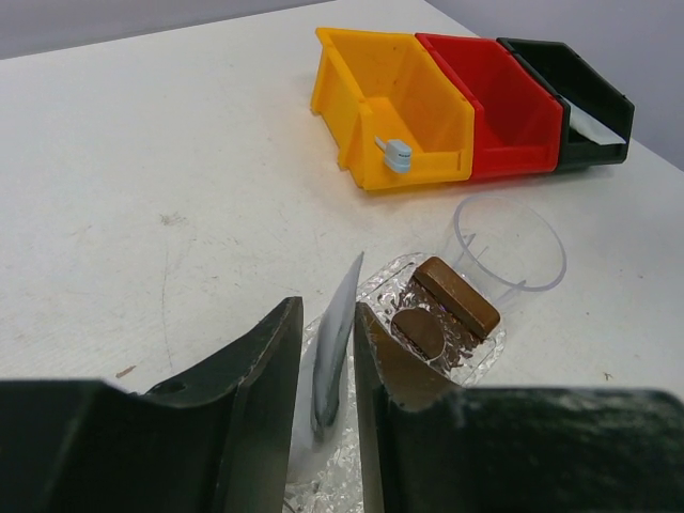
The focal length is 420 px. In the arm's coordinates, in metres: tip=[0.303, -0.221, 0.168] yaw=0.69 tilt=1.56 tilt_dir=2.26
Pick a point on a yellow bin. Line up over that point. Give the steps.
Yellow bin: at (381, 88)
Spot straight below the gripper: (276, 435)
Offset right in the image ≈ 0.078 m
Offset up in the image ≈ 0.401 m
Image right, in the arm's axes = (cos(yaw), sin(yaw)) = (cos(0.69), sin(0.69)) = (0.771, 0.637)
Image up, in the arm's axes = (-sin(yaw), cos(yaw)) = (-0.637, 0.771)
Move = offset right × image right + offset up × image up = 0.078 × (0.771, 0.637) + 0.401 × (-0.637, 0.771) = (-0.195, 0.359) m
New position = tip + move = (0.303, -0.221) + (-0.195, 0.359) = (0.108, 0.138) m
Distance to move = √((-0.195)² + 0.359²) = 0.409 m
Lined up before moving (within 0.02 m)? 0.409 ≥ 0.02, so no
